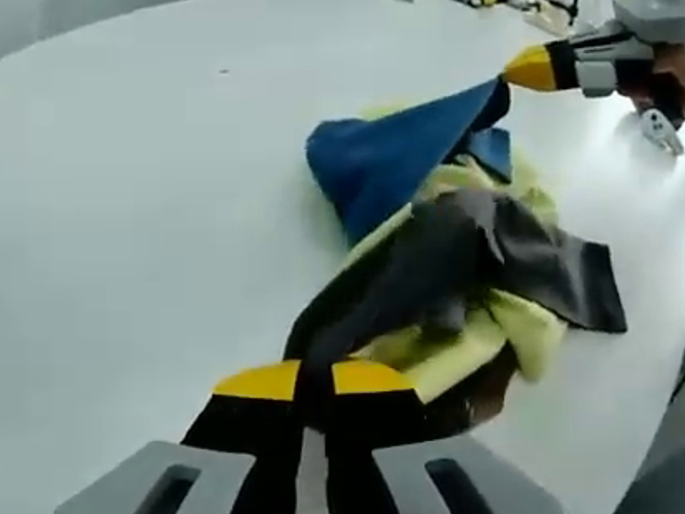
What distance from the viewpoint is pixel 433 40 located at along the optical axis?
56.8cm

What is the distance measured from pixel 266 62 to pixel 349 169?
0.302 meters

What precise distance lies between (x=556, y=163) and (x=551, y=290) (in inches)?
9.14

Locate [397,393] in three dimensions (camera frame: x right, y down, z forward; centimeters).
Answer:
(1.5, 3.7, 9.0)

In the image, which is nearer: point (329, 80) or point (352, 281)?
point (352, 281)

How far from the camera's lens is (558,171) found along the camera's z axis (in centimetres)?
33.4

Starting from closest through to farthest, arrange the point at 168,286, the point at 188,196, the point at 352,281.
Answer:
the point at 352,281, the point at 168,286, the point at 188,196

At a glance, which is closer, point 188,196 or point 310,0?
point 188,196

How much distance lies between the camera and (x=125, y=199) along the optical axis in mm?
238

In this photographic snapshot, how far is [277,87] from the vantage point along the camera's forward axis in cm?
37.1

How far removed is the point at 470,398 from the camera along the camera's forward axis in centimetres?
16.5

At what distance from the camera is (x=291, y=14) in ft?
1.962

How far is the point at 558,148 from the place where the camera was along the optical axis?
36.8cm

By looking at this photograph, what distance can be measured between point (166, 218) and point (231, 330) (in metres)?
0.104

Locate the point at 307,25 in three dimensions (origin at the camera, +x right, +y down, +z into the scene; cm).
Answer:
(-5.5, -42.3, 54.6)

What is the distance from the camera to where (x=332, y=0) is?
0.723 m

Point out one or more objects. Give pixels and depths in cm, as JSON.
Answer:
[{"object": "garment", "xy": [456, 252], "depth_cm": 16.1}, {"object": "white table", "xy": [93, 186], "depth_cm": 24.2}]

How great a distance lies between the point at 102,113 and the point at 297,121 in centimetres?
23.4
